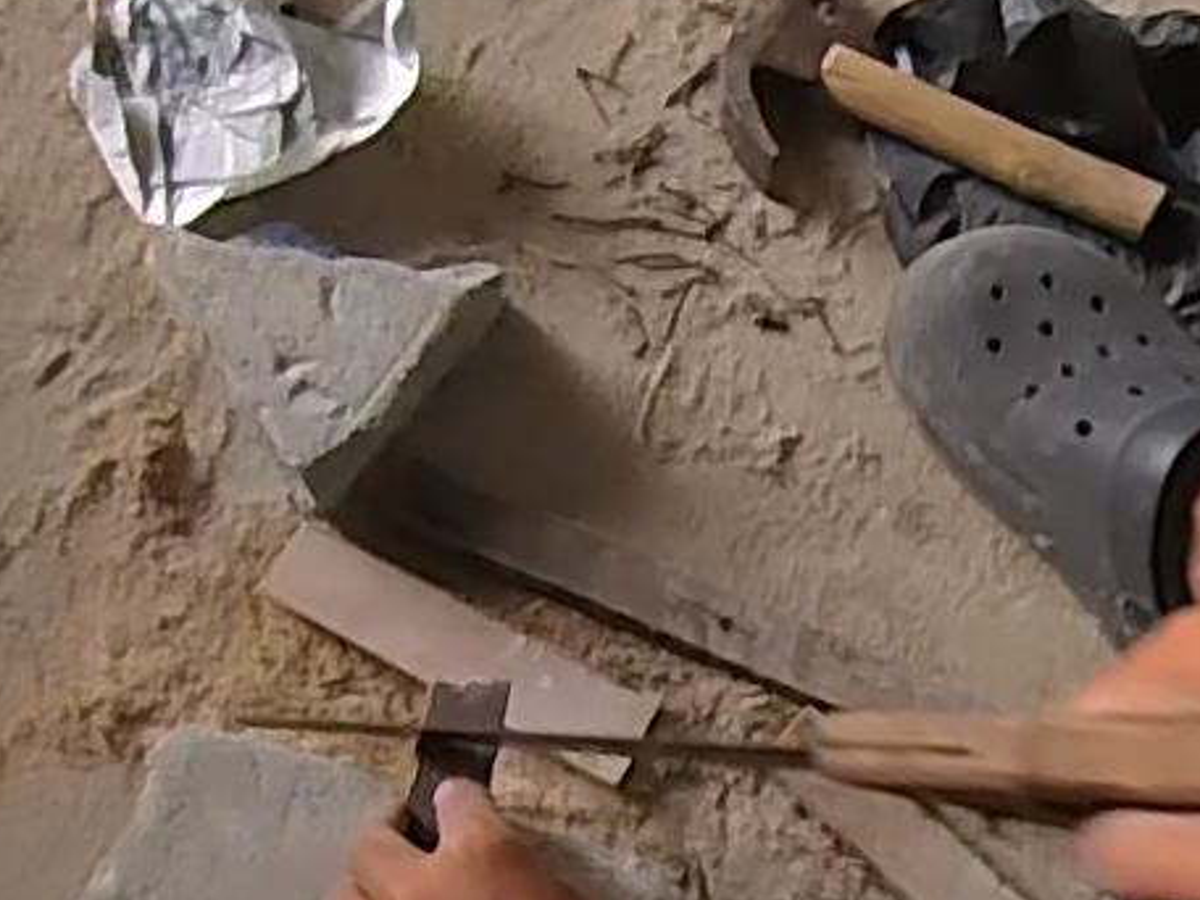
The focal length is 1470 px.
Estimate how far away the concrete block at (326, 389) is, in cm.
64.7
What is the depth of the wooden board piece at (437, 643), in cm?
63.3
